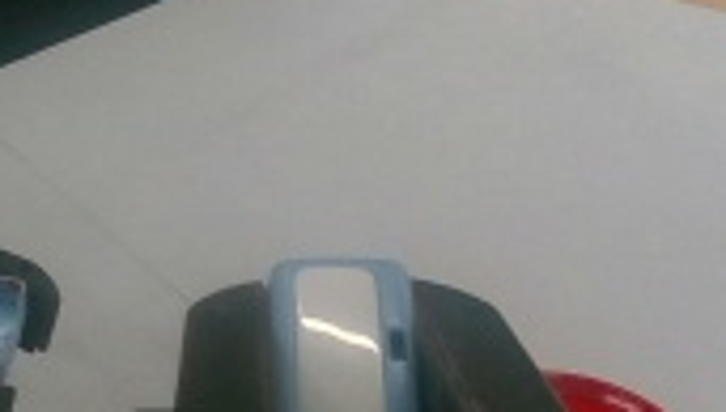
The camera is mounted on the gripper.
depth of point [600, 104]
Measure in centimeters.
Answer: 40.4
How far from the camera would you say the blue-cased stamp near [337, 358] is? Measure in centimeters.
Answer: 9.1
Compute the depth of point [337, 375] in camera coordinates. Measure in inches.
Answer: 3.6
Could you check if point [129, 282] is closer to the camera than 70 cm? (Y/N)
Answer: Y
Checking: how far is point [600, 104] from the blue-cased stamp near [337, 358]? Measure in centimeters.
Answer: 33.3
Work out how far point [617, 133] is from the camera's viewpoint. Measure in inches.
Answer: 15.1
